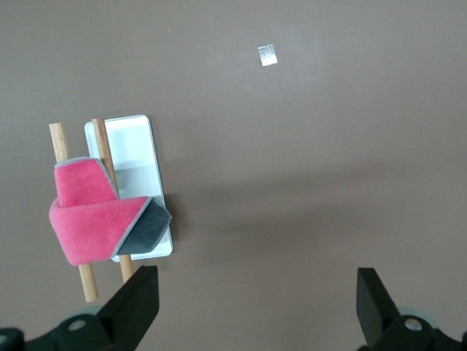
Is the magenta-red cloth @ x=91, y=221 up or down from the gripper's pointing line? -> down
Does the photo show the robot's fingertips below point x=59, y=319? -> no
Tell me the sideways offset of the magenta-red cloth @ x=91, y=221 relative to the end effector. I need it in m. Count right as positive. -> -0.236
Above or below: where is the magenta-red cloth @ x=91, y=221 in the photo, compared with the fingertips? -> above
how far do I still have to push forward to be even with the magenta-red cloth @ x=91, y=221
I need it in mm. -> 266
